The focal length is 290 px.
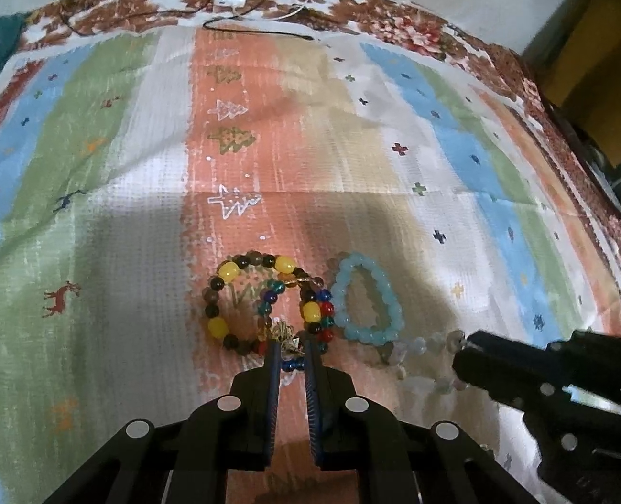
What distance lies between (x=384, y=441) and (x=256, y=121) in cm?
29.1

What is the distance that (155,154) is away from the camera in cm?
21.8

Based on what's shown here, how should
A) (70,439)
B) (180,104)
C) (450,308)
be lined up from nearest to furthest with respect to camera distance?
1. (70,439)
2. (450,308)
3. (180,104)

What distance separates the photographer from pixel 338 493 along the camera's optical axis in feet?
0.469

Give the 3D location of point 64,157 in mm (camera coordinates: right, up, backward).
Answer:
(-237, 101, -202)

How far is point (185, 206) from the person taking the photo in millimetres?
213

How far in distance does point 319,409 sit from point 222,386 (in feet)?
0.360

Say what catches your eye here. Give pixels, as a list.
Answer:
- light blue bead bracelet (365, 299)

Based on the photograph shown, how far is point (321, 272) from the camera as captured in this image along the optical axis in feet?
0.717

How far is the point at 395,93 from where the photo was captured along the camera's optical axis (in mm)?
401

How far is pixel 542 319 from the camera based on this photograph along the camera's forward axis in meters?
0.275

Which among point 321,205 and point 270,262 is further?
point 321,205

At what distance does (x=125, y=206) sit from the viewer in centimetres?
19.5

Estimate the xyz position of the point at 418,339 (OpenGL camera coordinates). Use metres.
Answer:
(0.086, -0.067, -0.214)

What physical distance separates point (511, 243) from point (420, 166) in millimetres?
154

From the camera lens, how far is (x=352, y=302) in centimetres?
21.4

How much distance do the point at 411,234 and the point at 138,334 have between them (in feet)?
0.787

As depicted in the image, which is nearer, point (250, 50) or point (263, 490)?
point (263, 490)
